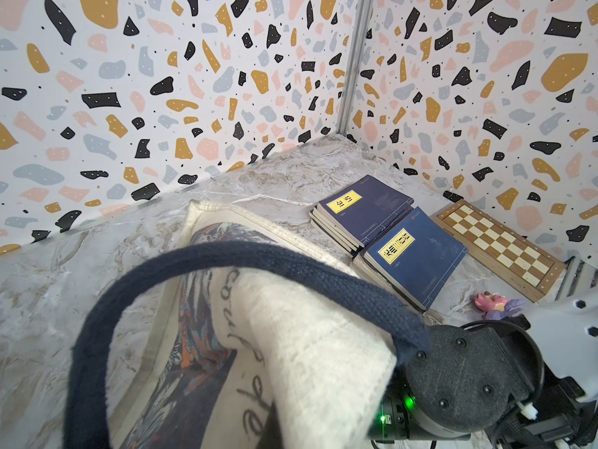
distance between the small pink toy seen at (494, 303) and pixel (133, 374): 58.7 centimeters
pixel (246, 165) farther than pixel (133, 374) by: 39.5 centimeters
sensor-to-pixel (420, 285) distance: 42.5 centimeters
